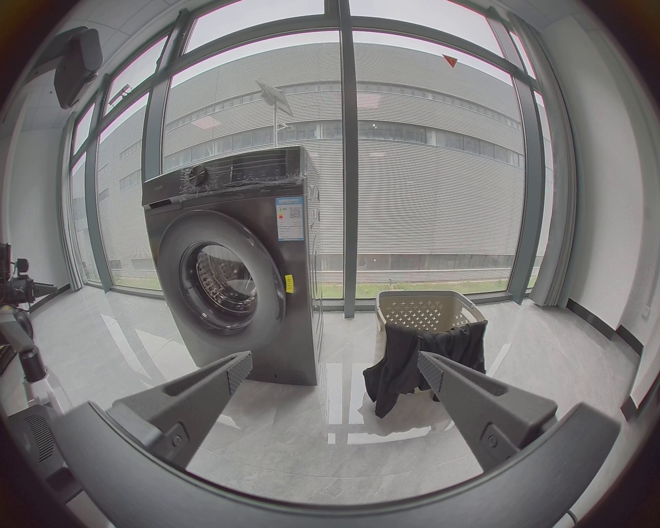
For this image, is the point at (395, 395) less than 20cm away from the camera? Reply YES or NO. NO
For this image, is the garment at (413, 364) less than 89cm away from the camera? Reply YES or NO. YES
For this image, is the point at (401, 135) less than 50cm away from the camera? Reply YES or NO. NO
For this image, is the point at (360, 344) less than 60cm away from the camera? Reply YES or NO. NO
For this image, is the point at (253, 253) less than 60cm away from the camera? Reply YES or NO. YES
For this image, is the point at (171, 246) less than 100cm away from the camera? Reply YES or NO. YES
